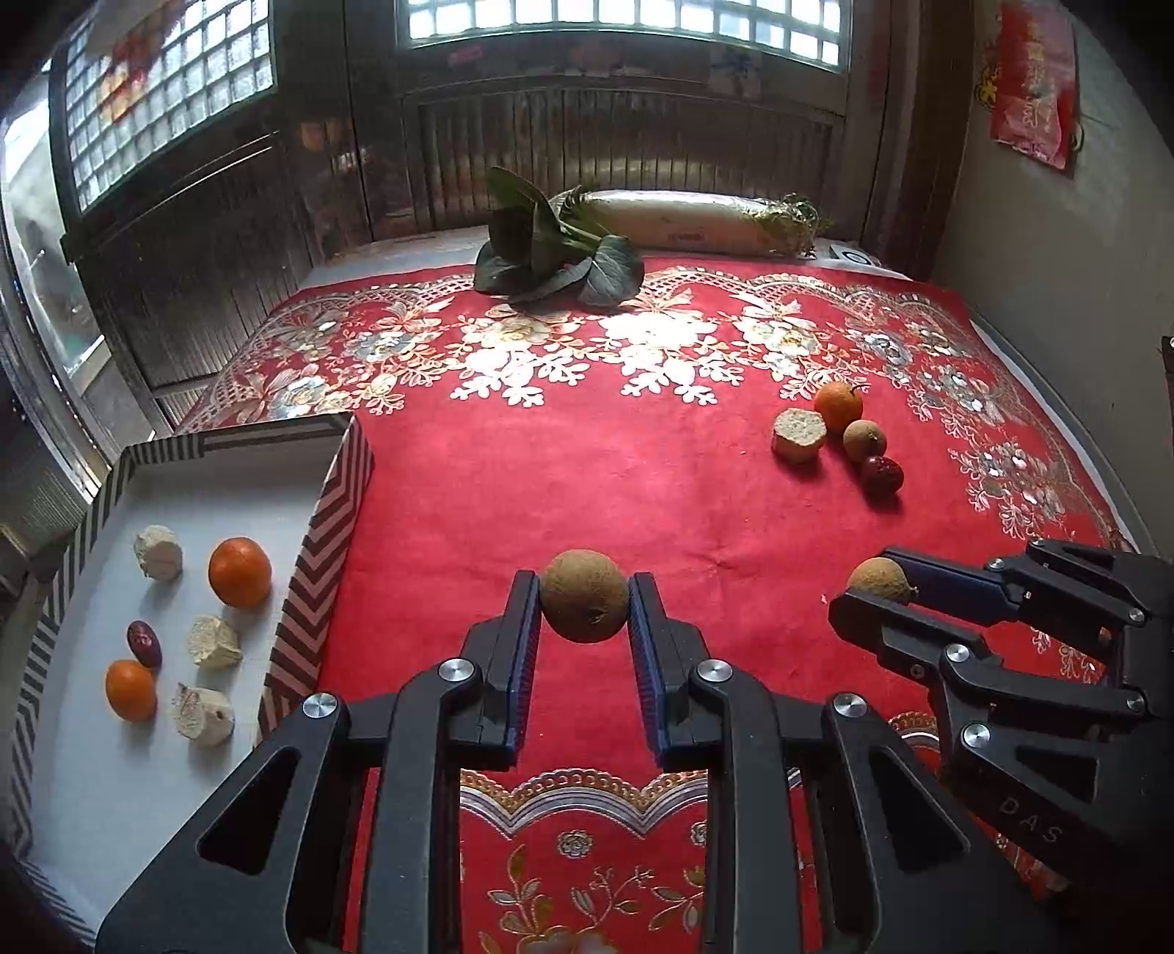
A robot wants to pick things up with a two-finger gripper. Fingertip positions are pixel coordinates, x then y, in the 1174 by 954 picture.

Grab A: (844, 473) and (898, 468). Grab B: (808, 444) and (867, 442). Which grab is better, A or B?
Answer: A

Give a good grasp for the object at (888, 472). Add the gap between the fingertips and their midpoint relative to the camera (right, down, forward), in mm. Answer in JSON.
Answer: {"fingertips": [[854, 498], [893, 448]], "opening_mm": 63, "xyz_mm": [170, -5, 222]}

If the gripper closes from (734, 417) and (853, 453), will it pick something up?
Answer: No

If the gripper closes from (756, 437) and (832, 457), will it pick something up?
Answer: Yes

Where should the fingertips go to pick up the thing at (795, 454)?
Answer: [[756, 410], [834, 476]]

